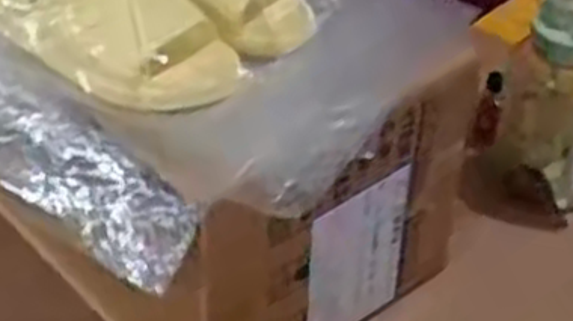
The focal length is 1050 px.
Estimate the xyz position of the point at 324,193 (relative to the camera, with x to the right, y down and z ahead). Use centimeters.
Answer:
(2.7, 2.3, 74.3)

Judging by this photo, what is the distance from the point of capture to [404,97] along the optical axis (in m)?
0.77

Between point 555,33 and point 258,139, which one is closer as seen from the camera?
point 258,139

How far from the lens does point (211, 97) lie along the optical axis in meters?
0.72

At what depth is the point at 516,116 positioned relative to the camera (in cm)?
98.8

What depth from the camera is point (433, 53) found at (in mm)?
787

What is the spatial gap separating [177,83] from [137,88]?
0.091 feet

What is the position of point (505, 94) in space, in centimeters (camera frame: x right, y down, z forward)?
(20.9, -6.3, 99.4)

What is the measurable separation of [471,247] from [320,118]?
29.6cm

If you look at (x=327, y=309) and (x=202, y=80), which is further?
(x=327, y=309)

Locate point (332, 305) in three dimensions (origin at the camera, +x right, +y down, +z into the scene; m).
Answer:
(0.037, 0.117, 0.851)

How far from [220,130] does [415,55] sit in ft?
0.52

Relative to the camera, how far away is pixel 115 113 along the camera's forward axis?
2.428ft

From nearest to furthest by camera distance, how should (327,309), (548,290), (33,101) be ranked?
(33,101)
(327,309)
(548,290)

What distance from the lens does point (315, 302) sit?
2.774ft

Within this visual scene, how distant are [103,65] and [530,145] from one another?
1.432 ft

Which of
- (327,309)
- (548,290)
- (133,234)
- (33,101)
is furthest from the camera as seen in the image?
(548,290)

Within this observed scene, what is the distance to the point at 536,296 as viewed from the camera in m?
0.99

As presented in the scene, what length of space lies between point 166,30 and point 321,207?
167 millimetres

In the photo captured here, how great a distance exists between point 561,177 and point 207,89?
397 mm

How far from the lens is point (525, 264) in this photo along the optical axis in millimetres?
985

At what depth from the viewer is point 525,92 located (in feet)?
3.17

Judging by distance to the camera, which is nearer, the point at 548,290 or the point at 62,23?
the point at 62,23
